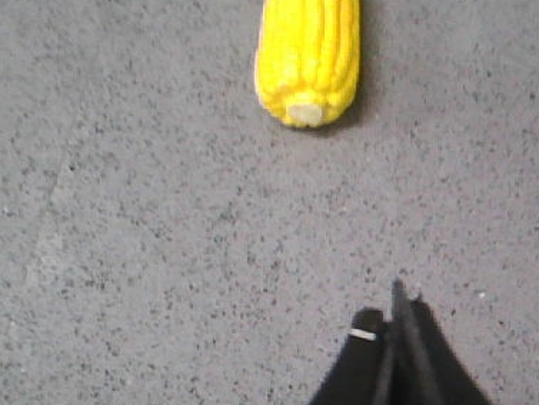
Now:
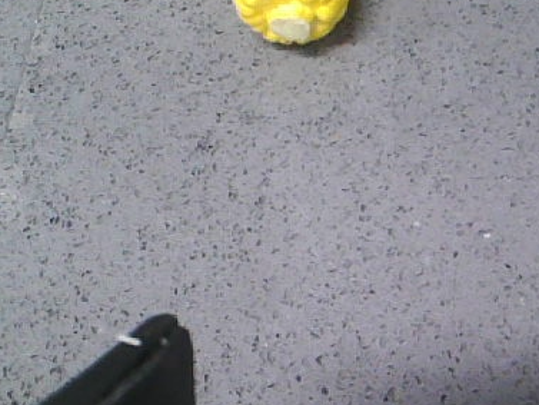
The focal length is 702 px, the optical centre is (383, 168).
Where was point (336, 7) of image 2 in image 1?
[345, 95]
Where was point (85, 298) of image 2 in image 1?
[115, 353]
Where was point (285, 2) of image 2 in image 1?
[301, 90]
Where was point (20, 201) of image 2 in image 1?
[59, 266]
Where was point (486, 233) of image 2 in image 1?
[481, 293]
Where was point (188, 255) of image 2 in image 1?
[209, 314]
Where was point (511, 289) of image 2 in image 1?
[504, 344]
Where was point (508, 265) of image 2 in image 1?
[501, 322]
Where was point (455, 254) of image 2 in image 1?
[453, 311]
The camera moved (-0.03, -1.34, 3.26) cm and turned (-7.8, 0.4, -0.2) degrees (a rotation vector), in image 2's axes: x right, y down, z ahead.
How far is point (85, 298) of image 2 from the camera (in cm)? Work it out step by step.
Match in image 1: (115, 353)
Lens distortion: small
With the camera's turn undone = (115, 353) rotated by (7.8, -0.4, 0.2) degrees = (116, 253)
Parallax in y = 253 - 298 = -45 px
Pixels from centre = 253 - 168 = 85 px
Depth = (focal length × move down - pixels from centre × move ahead) / parallax = (702 × (-1.34) - 85 × 3.26) / (-45) = (-940.68 - 277.1) / (-45) = -1217.78 / (-45) = 27.1 cm
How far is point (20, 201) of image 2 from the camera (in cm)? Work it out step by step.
Match in image 1: (59, 266)
Lens distortion: small
With the camera's turn undone = (59, 266) rotated by (7.8, -0.4, 0.2) degrees = (56, 169)
Parallax in x = 56 - 20 = 36 px
Pixels from centre = 56 - 383 = -327 px
Depth = (focal length × move right - pixels from centre × move ahead) / parallax = (702 × (-0.03) - (-327) × 3.26) / 36 = (-21.06 - (-1066.02)) / 36 = 1044.96 / 36 = 29.0 cm
